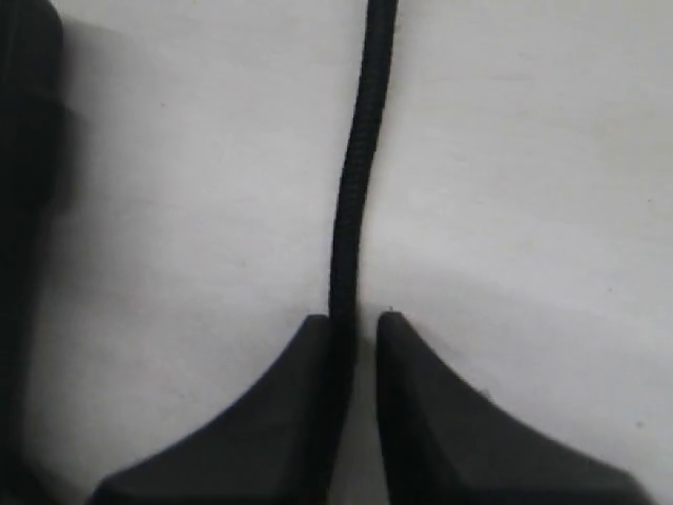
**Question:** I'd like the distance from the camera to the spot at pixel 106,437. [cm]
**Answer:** Approx. 13.2 centimeters

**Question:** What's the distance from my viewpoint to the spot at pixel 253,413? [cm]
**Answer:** Approx. 7.4 centimeters

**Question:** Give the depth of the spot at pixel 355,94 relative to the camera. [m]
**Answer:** Approx. 0.140 meters

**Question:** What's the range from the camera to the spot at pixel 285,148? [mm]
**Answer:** Approx. 140 millimeters

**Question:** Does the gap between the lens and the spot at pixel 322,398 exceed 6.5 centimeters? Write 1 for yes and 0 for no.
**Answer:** 1

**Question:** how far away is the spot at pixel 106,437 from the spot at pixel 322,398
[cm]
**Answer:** Approx. 7.2 centimeters

